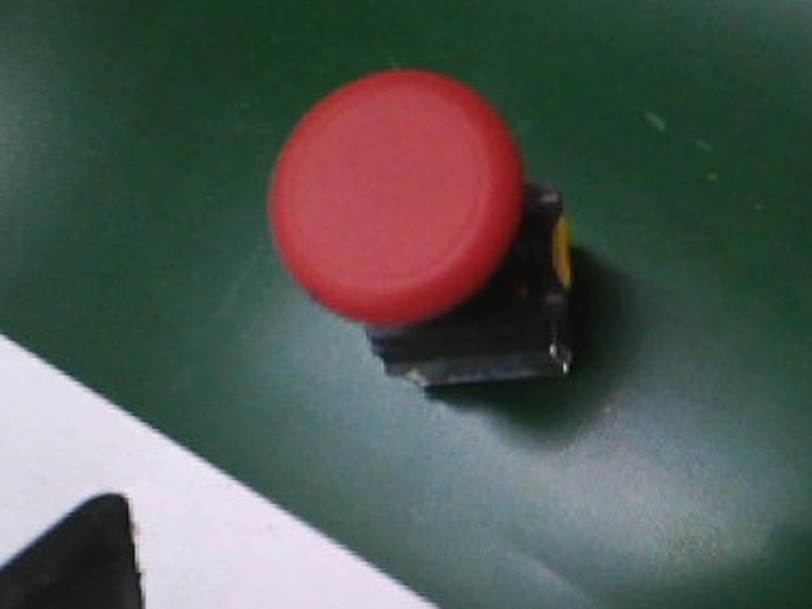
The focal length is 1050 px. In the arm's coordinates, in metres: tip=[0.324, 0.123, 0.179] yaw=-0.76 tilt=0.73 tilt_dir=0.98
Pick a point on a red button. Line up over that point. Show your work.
Red button: at (399, 181)
Where the gripper would land: (569, 607)
Offset right in the picture ≈ -0.015 m
Offset up in the picture ≈ 0.055 m
Picture right, in the arm's axes = (cos(yaw), sin(yaw)) = (cos(-0.76), sin(-0.76)) = (0.725, -0.689)
Picture up, in the arm's axes = (-sin(yaw), cos(yaw)) = (0.689, 0.725)
Move = offset right × picture right + offset up × picture up = -0.015 × (0.725, -0.689) + 0.055 × (0.689, 0.725) = (0.027, 0.050) m
Target = tip + move = (0.324, 0.123) + (0.027, 0.050) = (0.351, 0.173) m
Distance to move = √(0.027² + 0.050²) = 0.057 m
Lined up before moving (within 0.02 m)? 0.057 ≥ 0.02, so no
